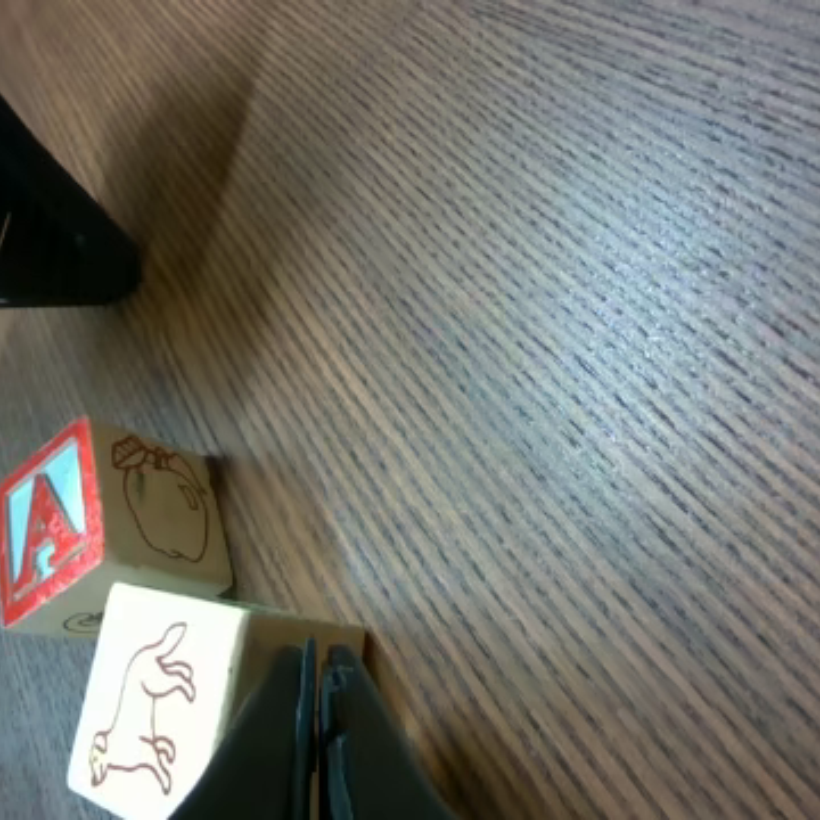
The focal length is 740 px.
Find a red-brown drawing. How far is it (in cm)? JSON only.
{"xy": [133, 748], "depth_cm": 9.9}
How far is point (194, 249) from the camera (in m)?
0.177
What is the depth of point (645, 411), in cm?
10.1
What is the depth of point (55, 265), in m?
0.171
